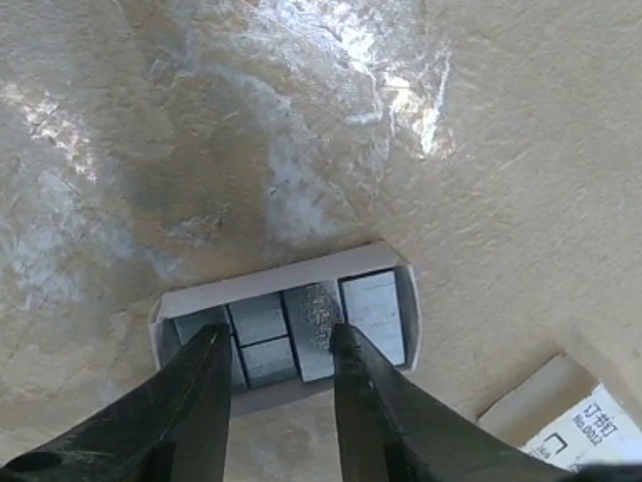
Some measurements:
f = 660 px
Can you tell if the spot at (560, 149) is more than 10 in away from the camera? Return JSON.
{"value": false}
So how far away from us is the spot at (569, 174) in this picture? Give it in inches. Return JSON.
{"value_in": 6.3}
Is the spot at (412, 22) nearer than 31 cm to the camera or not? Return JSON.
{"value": true}
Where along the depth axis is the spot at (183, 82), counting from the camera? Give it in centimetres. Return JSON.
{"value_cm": 13.3}
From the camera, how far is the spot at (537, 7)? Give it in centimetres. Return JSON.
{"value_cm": 14.2}
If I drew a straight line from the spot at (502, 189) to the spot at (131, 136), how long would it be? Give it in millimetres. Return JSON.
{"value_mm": 86}
